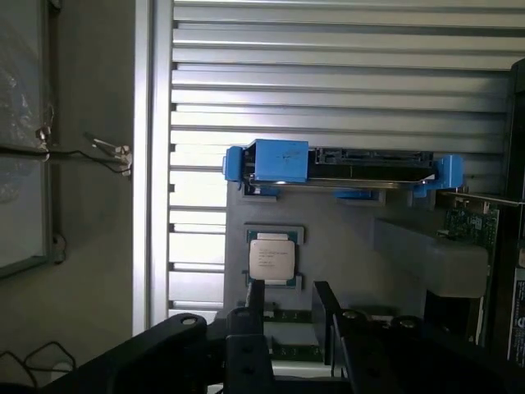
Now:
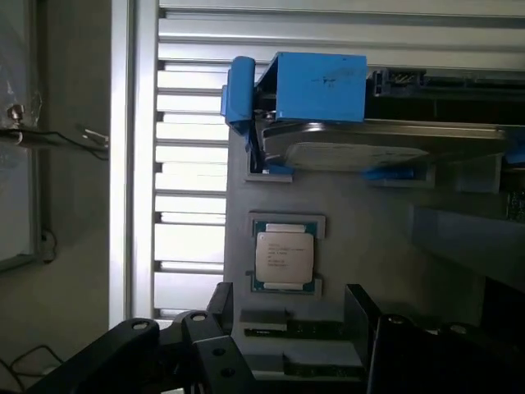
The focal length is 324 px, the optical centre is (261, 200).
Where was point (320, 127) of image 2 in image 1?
[282, 182]
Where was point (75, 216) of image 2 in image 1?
[84, 220]
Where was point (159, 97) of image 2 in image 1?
[172, 132]
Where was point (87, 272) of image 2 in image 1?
[95, 273]
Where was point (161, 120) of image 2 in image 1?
[174, 150]
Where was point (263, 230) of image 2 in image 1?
[255, 238]
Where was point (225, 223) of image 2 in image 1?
[225, 232]
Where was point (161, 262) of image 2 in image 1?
[174, 263]
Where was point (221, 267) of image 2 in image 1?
[222, 267]
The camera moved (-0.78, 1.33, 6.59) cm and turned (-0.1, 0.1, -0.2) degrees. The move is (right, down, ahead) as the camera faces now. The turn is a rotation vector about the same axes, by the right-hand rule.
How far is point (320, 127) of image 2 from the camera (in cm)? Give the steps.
Same point in image 1: (282, 182)
Lens distortion: small
Without the rotation = (282, 182) rotated by (0.1, -0.1, 0.2) degrees = (281, 182)
Disparity in y = 182 - 127 = 55 px
Pixels from centre = 182 - 200 = -18 px
Depth = (focal length * move down - pixels from centre * move ahead) / disparity = (324 * 1.33 - (-18) * 6.59) / 55 = (430.92 - (-118.62)) / 55 = 549.54 / 55 = 10.0 cm
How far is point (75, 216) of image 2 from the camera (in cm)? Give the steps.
Same point in image 1: (84, 220)
Lens distortion: small
Without the rotation = (84, 220) rotated by (0.1, -0.1, 0.2) degrees = (83, 219)
Disparity in x = 83 - 75 = 8 px, too small to triangulate
Depth: about 108.9 cm
